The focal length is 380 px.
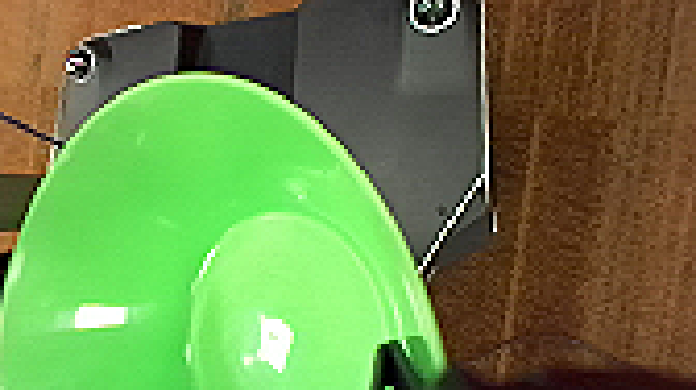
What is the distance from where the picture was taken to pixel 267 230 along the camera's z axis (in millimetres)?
180

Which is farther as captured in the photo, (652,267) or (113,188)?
(652,267)

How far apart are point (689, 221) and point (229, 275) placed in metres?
0.712

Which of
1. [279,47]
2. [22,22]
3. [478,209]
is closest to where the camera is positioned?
[478,209]

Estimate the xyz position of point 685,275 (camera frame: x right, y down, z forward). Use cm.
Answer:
(52.6, 12.6, 58.1)

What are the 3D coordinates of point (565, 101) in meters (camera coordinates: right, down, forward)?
(0.368, -0.157, 0.631)

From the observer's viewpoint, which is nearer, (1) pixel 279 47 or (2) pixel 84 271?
(2) pixel 84 271

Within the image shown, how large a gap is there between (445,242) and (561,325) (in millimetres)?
393

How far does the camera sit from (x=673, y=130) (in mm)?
588

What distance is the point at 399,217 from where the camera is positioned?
0.394 metres

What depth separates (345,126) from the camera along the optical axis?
1.451 ft

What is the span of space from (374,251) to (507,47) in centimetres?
64.4

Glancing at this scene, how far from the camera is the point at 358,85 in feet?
1.463

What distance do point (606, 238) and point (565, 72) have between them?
0.933ft

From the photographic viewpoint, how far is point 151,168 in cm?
17.4

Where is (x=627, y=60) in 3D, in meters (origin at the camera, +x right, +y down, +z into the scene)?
(0.455, -0.219, 0.606)

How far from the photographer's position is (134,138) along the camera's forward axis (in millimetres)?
164

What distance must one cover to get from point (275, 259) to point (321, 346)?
0.044 metres

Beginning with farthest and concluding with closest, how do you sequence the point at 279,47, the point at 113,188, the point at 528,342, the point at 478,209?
the point at 528,342 → the point at 279,47 → the point at 478,209 → the point at 113,188

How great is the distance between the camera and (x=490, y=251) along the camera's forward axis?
26.05 inches

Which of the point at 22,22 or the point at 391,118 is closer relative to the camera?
the point at 391,118

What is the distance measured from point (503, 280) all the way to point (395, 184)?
1.201 feet

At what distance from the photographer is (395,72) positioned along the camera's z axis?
1.416 ft
